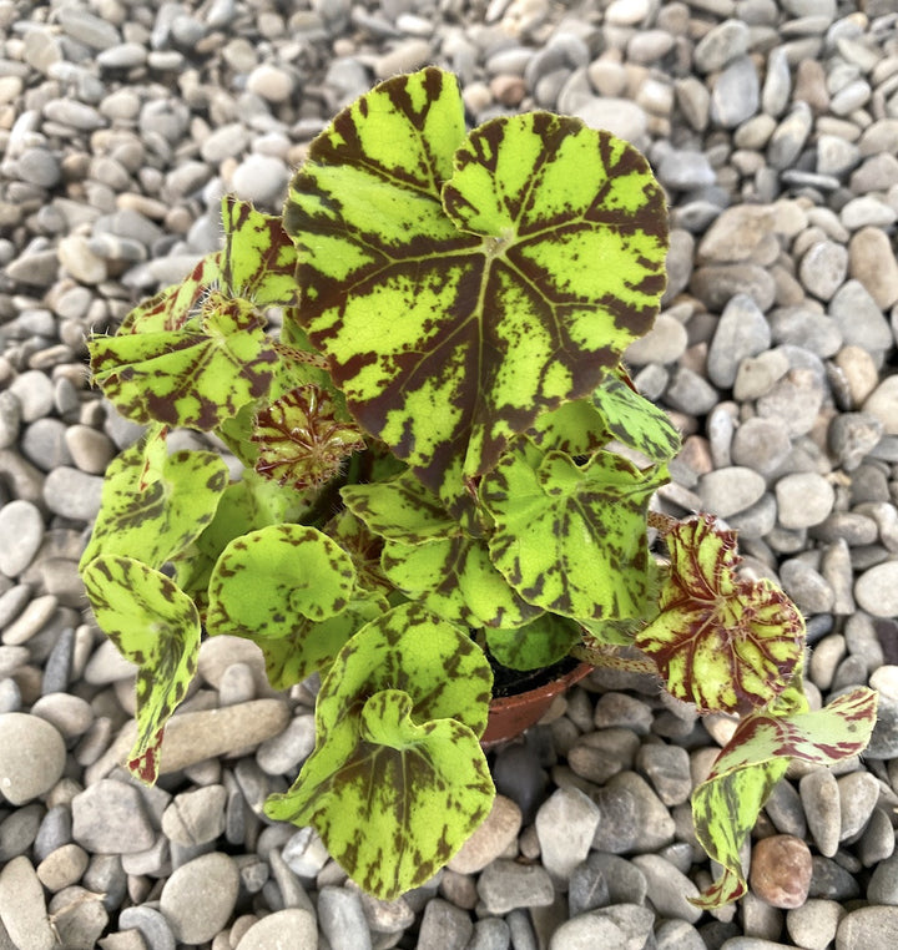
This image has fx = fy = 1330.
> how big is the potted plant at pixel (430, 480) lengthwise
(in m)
Approximately 0.240 m.
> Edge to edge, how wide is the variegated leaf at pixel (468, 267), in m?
Approximately 0.113 m.
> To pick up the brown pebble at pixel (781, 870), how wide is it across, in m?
Approximately 0.021 m.
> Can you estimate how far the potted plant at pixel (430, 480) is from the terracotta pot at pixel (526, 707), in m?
Approximately 0.134 m.
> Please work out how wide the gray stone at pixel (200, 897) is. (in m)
Approximately 0.025 m.
